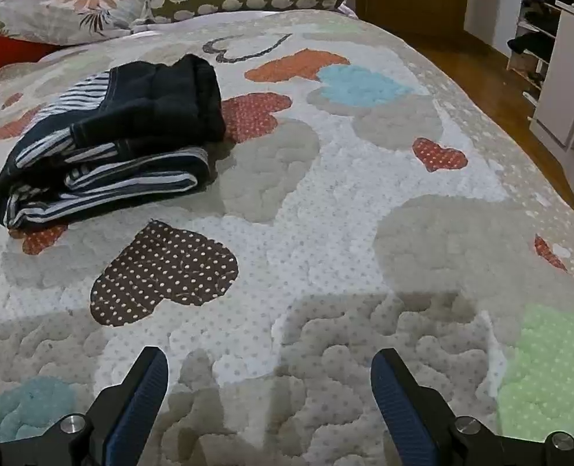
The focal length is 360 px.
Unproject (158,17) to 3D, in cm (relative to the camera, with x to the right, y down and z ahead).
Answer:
(-26.3, -46.3, 62.2)

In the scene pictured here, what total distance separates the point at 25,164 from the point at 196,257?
0.121m

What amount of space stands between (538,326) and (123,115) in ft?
0.851

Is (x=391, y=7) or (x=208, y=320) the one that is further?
(x=391, y=7)

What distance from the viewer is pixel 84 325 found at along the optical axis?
154 millimetres

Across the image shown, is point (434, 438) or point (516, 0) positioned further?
point (516, 0)

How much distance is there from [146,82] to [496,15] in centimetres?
290.8

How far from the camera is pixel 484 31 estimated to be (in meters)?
2.204

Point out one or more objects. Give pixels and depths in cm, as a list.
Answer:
- heart-patterned quilt (332, 207): 21.1 cm

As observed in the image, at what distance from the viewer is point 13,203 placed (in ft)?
0.600

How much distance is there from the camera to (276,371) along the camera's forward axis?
5.48 inches

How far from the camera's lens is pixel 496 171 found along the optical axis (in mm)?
248

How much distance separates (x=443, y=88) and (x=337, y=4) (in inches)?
16.95

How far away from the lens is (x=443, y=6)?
228.6 cm

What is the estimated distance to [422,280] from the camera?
172 mm

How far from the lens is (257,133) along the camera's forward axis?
0.271 m

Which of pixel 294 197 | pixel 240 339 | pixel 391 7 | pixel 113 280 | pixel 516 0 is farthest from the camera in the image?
pixel 391 7

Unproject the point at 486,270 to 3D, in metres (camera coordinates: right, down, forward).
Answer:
(0.111, 0.019, 0.176)
